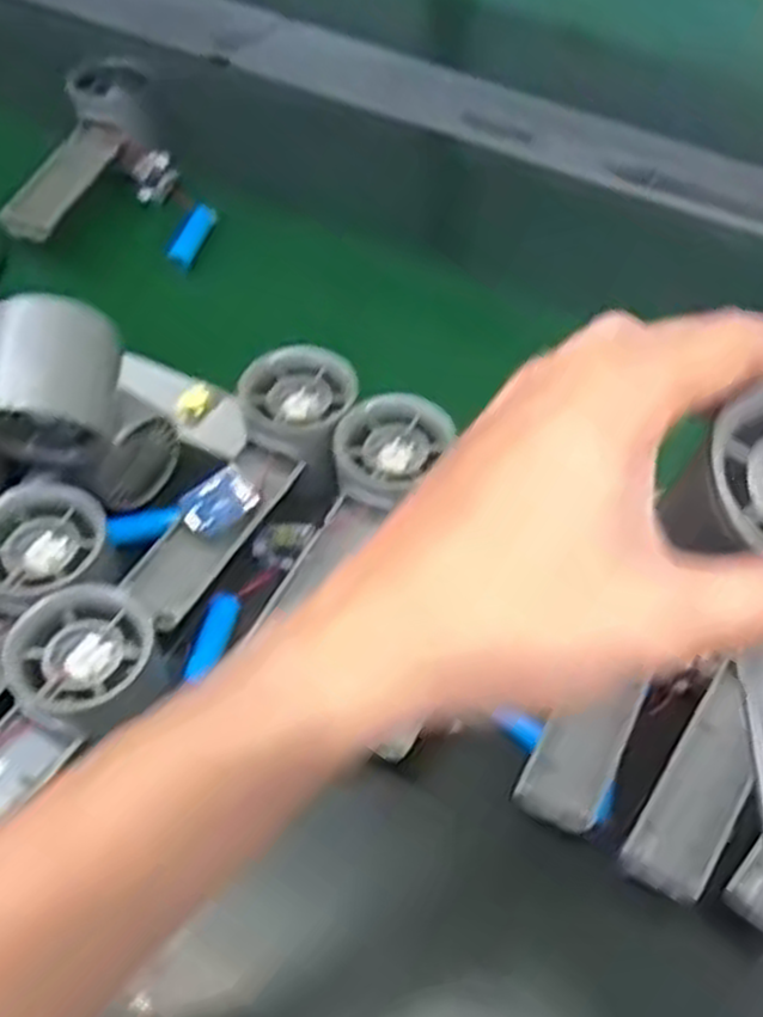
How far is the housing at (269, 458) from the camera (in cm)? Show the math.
Edges: (324, 349), (158, 632)
Real span ≈ 16.0 cm
Span in pixels = √((324 - 158)² + (632 - 349)²) = 328 px
Focal length ≈ 950 px
Distance = focal length · real span / span in pixels = 950 · 16.0 / 328 = 46.3 cm
